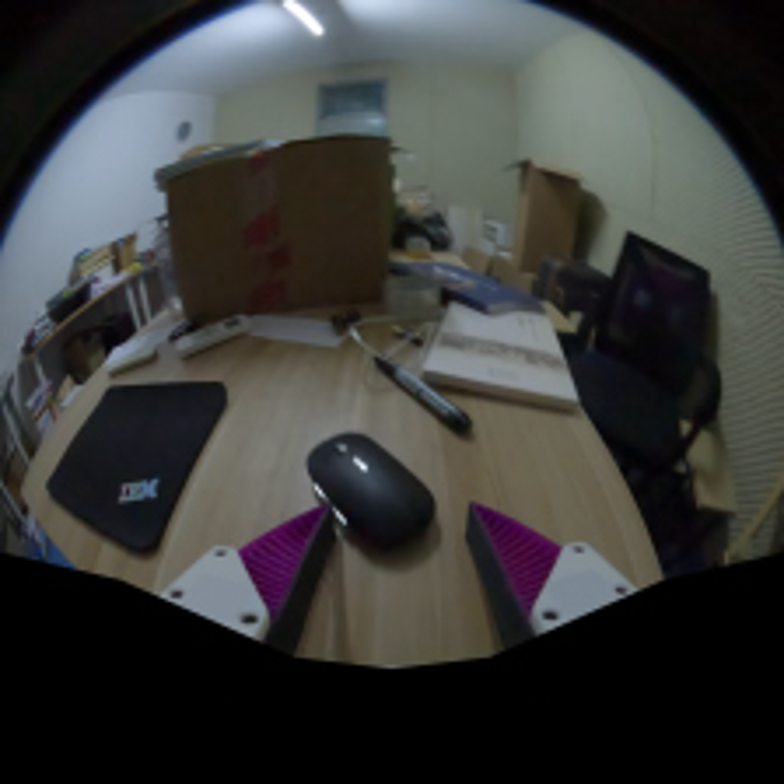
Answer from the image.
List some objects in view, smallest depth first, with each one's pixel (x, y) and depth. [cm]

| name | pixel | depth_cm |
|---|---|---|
| black computer mouse | [379, 498] | 17.8 |
| black marker pen | [446, 411] | 26.9 |
| white book | [519, 355] | 34.9 |
| white remote control | [215, 334] | 40.8 |
| cardboard box | [292, 225] | 42.3 |
| clear plastic container | [404, 295] | 44.9 |
| white paper sheet | [271, 327] | 45.3 |
| clear plastic container | [162, 250] | 46.8 |
| blue book | [470, 288] | 51.7 |
| cardboard box | [547, 194] | 143.3 |
| cardboard box | [502, 271] | 214.4 |
| cardboard box | [477, 260] | 255.2 |

